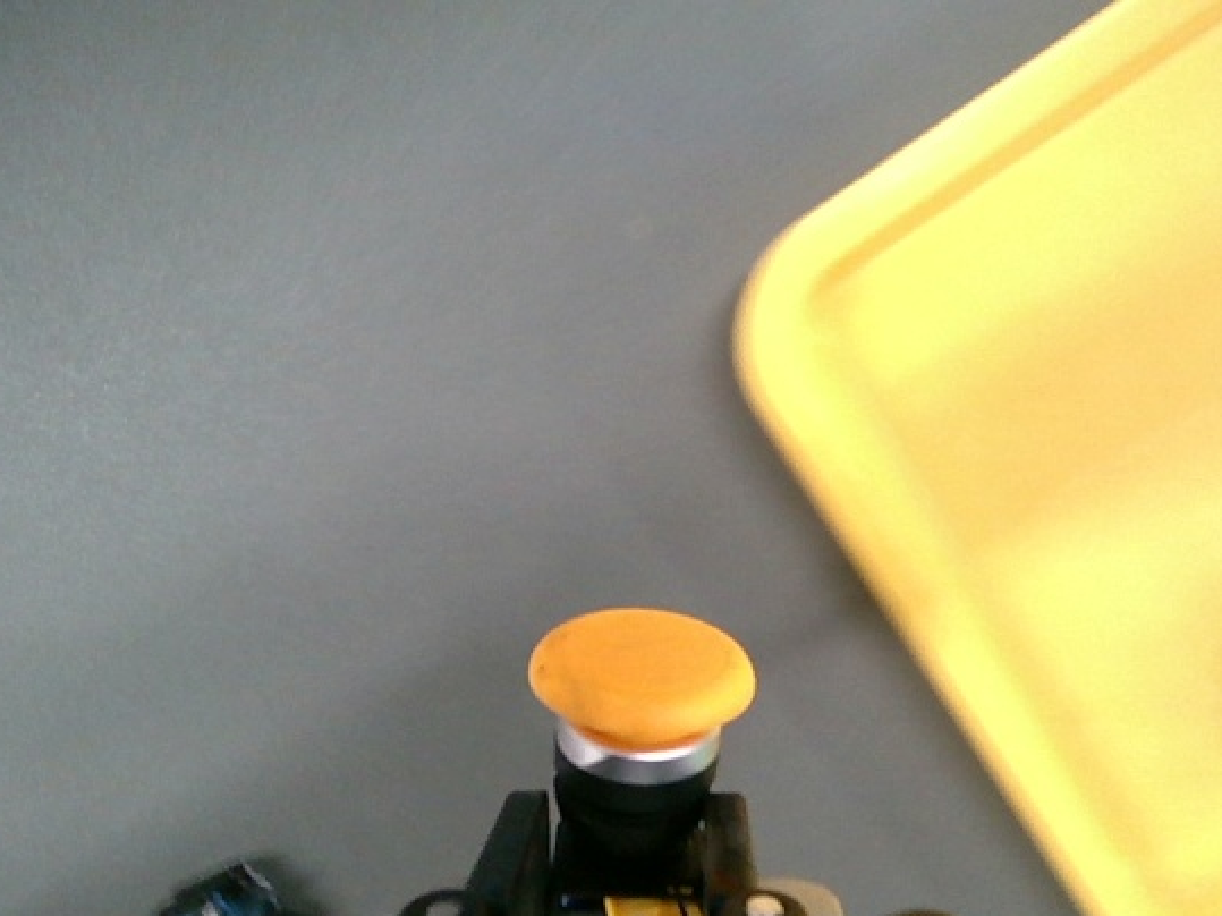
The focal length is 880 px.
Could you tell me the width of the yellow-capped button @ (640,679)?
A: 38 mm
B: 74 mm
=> A: 38 mm
